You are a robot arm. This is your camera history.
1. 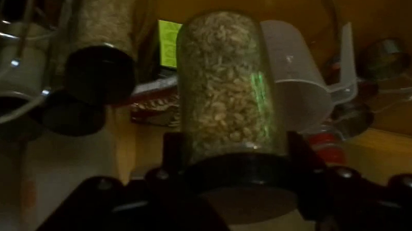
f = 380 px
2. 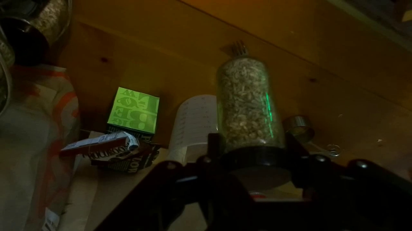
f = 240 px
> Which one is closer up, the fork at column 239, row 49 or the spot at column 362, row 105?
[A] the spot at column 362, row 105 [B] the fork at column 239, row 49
B
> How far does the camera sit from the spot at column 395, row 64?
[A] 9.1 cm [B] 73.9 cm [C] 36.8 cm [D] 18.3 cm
C
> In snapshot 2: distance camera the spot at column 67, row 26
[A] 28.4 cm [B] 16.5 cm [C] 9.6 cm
A
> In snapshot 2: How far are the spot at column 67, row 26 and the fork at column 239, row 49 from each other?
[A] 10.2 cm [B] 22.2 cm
B
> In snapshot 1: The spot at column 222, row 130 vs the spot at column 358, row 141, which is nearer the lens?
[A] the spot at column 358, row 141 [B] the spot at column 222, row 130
B
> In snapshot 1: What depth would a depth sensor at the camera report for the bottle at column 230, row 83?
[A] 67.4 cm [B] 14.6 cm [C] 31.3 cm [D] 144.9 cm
B
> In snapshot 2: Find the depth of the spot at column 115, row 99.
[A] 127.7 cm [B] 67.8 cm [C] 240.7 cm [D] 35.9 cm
D
